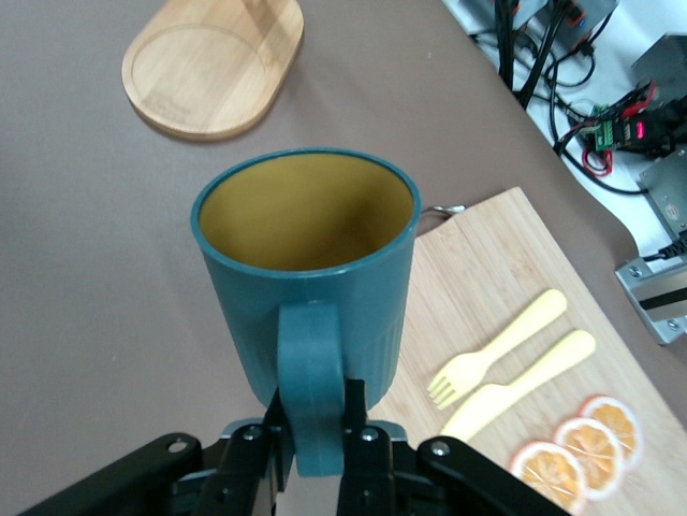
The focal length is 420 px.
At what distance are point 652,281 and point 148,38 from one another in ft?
1.724

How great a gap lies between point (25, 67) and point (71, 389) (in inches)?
11.35

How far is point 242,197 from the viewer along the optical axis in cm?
17.4

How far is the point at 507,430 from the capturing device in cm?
32.1

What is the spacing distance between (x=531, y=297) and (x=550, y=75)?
11.88 inches

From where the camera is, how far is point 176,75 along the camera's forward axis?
38.2 centimetres

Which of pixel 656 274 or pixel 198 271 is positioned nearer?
pixel 198 271

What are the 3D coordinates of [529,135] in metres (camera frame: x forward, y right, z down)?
(0.456, 0.201, -0.139)

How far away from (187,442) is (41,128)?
361 mm

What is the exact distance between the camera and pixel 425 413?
317mm

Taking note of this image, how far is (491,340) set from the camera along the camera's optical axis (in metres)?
0.347

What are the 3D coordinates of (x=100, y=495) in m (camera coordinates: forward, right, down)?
(0.092, -0.055, 0.052)

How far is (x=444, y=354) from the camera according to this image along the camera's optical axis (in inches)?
13.21

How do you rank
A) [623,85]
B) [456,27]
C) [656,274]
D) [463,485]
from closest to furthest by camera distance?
[463,485]
[656,274]
[456,27]
[623,85]

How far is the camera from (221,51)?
40.2 centimetres

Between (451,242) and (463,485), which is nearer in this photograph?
(463,485)

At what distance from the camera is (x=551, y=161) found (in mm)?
449

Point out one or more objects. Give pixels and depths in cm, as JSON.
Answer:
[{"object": "cup", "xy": [311, 278], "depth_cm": 11.9}]
